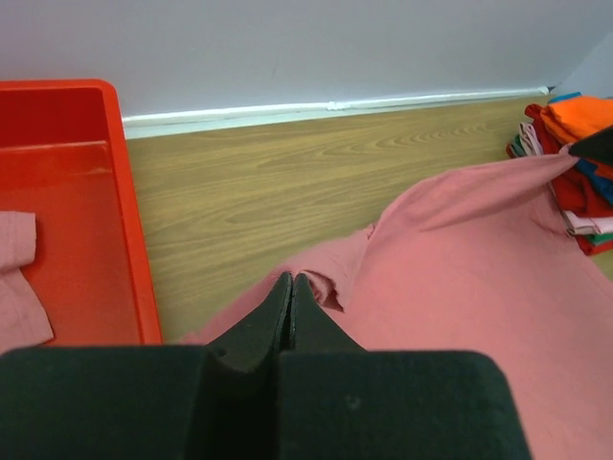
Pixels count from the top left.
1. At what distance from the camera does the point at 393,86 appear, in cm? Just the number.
61.6
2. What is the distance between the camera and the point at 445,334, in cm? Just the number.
43.3
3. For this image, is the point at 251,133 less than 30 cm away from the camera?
No.
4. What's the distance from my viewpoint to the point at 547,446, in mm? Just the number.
398
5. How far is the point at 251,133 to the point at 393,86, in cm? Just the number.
26.3
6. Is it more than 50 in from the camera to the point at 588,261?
No.
